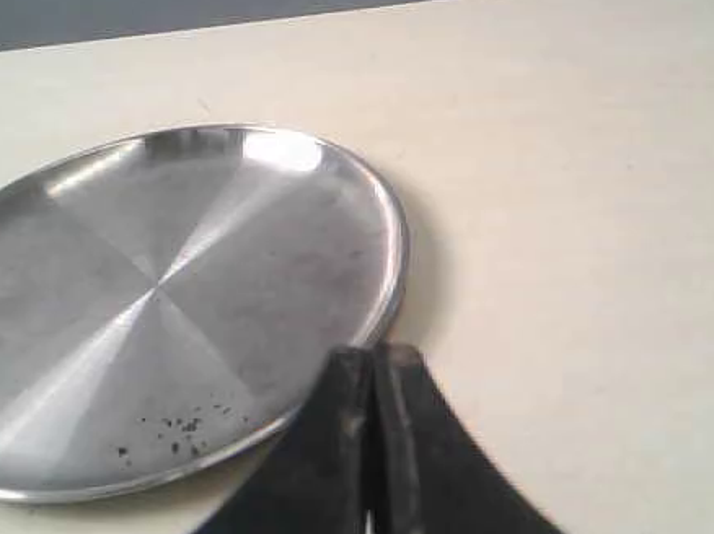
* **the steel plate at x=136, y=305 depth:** 15.9 in
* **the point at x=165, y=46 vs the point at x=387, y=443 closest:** the point at x=387, y=443
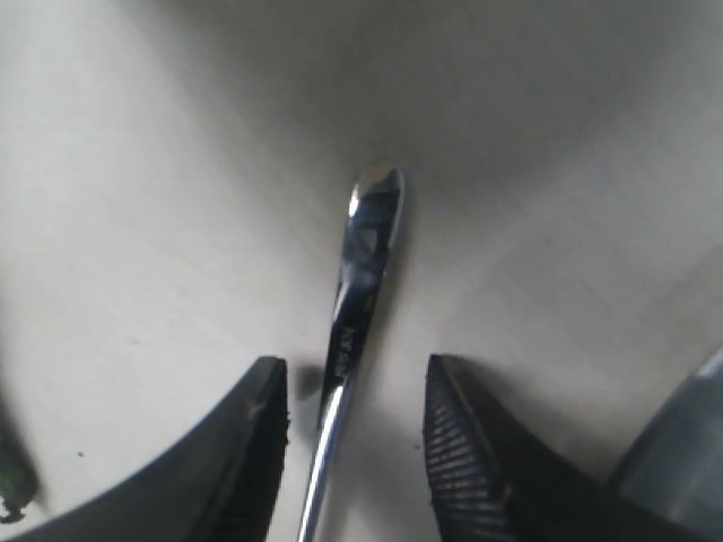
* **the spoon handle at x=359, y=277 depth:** 4.5 in
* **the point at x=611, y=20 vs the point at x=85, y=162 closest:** the point at x=611, y=20
